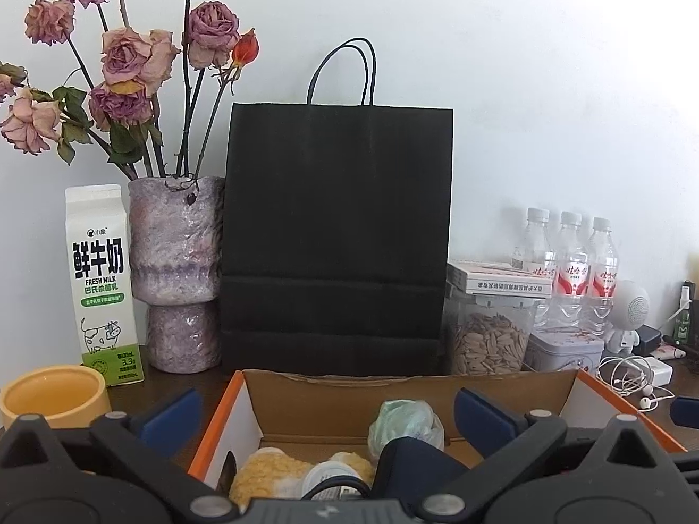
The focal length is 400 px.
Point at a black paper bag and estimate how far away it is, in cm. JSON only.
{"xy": [336, 236], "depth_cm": 43.3}
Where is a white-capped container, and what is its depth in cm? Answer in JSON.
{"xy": [329, 471], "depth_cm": 19.9}
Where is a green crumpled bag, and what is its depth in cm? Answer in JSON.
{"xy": [405, 419], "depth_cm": 28.6}
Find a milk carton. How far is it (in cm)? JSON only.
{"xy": [100, 284], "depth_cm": 38.7}
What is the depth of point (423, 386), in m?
0.33
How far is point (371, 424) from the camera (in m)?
0.31
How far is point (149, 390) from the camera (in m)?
0.42
